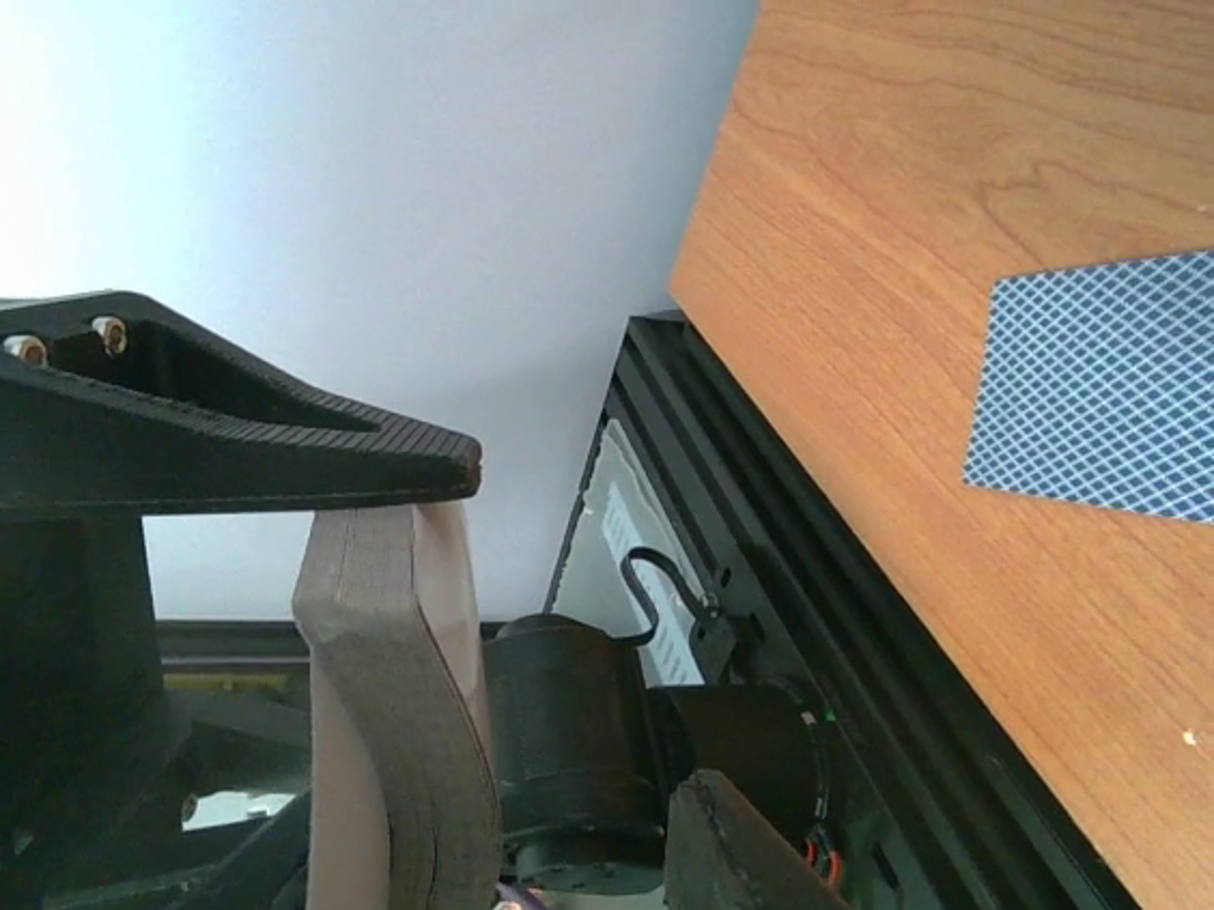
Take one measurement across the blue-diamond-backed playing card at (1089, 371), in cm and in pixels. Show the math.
Actual size: about 6.2 cm
Edge pixels: (1089, 267), (1089, 502)
Size in the image = 502 - 267 = 235 px
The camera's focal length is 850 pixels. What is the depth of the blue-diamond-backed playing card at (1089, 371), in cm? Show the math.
Distance = focal length * actual size / size in the image = 850 * 6.2 / 235 = 22.4 cm
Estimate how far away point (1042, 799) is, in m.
0.241
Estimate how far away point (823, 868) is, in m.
0.309
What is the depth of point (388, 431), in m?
0.125
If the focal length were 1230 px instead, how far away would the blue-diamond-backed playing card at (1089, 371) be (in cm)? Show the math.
Distance = focal length * actual size / size in the image = 1230 * 6.2 / 235 = 32.5 cm
